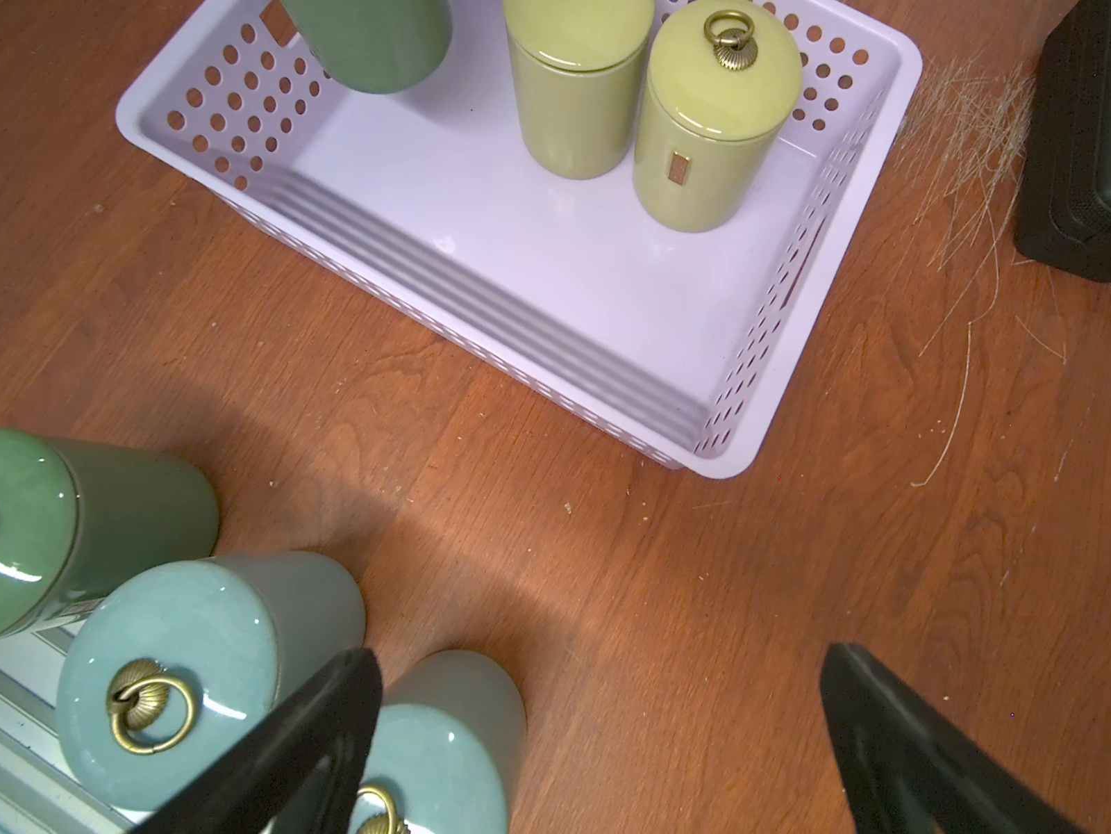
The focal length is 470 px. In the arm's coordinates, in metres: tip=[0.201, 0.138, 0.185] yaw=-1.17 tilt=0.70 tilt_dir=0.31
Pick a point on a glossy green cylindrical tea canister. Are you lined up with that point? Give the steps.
Glossy green cylindrical tea canister: at (378, 44)
Where the gripper would land, going straight down: (584, 582)
Gap right in the image ≈ -0.107 m
Gap up in the image ≈ 0.241 m
Image right, in the arm's axes = (cos(yaw), sin(yaw)) = (cos(-1.17), sin(-1.17)) = (0.390, -0.921)
Image up, in the arm's axes = (-sin(yaw), cos(yaw)) = (0.921, 0.390)
Move = gap right * image right + gap up * image up = -0.107 * (0.390, -0.921) + 0.241 * (0.921, 0.390) = (0.180, 0.193) m
Goal = tip + move = (0.201, 0.138) + (0.180, 0.193) = (0.381, 0.331) m
Length of the move = sqrt(0.180^2 + 0.193^2) = 0.264 m
Lined up (within 0.02 m)? 0.264 >= 0.02, so no
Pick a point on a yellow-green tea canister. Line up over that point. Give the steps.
Yellow-green tea canister: at (725, 62)
Where the gripper would land, going straight down: (584, 582)
Gap right in the image ≈ 0.062 m
Gap up in the image ≈ 0.233 m
Image right, in the arm's axes = (cos(yaw), sin(yaw)) = (cos(-1.17), sin(-1.17)) = (0.390, -0.921)
Image up, in the arm's axes = (-sin(yaw), cos(yaw)) = (0.921, 0.390)
Move = gap right * image right + gap up * image up = 0.062 * (0.390, -0.921) + 0.233 * (0.921, 0.390) = (0.239, 0.034) m
Goal = tip + move = (0.201, 0.138) + (0.239, 0.034) = (0.440, 0.172) m
Length of the move = sqrt(0.239^2 + 0.034^2) = 0.241 m
Lined up to begin with (within 0.02 m)? 0.241 >= 0.02, so no
